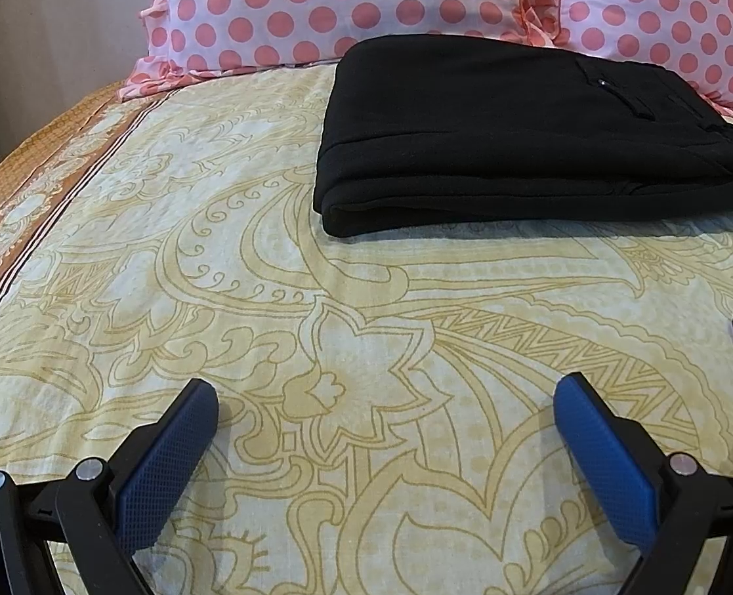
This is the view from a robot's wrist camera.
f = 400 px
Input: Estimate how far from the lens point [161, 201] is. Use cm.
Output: 20.3cm
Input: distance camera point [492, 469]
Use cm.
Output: 10.2cm
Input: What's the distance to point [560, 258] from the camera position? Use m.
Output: 0.155m
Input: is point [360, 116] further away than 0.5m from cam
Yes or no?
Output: no
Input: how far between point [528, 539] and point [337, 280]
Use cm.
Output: 11.1cm
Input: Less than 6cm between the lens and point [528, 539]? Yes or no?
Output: no
